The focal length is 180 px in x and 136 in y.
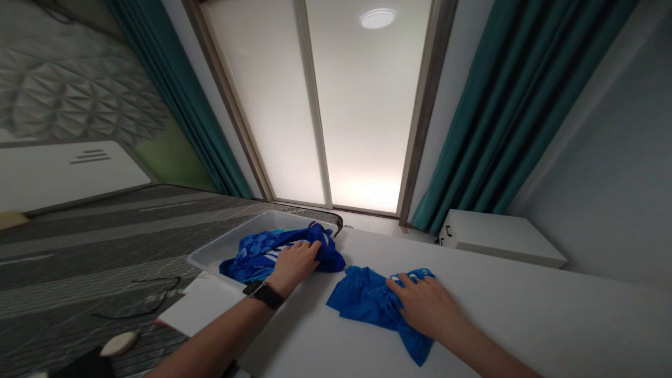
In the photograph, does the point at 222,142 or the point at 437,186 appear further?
the point at 222,142

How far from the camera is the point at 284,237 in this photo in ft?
1.602

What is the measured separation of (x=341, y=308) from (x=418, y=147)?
1293 millimetres

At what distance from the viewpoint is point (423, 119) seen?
44.43 inches

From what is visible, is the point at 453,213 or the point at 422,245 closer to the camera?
the point at 422,245

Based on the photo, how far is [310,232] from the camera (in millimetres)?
486

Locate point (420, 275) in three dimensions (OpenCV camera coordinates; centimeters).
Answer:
(17.9, 24.6, 35.8)

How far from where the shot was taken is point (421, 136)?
3.923 feet

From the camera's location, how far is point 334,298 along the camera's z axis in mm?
368

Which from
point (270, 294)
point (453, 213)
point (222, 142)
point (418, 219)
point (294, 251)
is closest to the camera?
point (270, 294)

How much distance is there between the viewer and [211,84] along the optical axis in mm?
1602

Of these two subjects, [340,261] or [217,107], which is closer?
[340,261]

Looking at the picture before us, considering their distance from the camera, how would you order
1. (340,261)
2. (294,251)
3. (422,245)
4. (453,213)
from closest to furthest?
(294,251) → (340,261) → (422,245) → (453,213)

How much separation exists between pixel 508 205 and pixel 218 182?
288.6 centimetres

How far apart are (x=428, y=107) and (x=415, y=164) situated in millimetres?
477

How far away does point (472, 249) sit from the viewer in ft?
2.748

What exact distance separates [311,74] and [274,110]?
479 mm

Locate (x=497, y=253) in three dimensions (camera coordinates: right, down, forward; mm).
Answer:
(747, 397, 777)

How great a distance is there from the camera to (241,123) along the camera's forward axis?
6.020 ft

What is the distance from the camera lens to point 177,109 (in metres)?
1.805

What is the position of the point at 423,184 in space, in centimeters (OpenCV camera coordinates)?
(67.0, -4.1, 132.8)

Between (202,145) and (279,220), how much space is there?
198.3 centimetres

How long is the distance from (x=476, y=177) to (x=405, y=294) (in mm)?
1124
